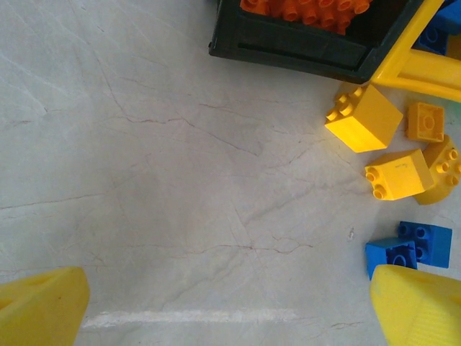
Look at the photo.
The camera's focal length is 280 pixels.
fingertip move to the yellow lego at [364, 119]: 98 millimeters right, 19 millimeters up, 130 millimeters forward
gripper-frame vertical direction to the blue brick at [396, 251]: down
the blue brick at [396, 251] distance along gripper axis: 103 millimeters
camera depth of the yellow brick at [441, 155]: 241 millimeters
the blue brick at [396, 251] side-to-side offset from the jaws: 134 millimeters right
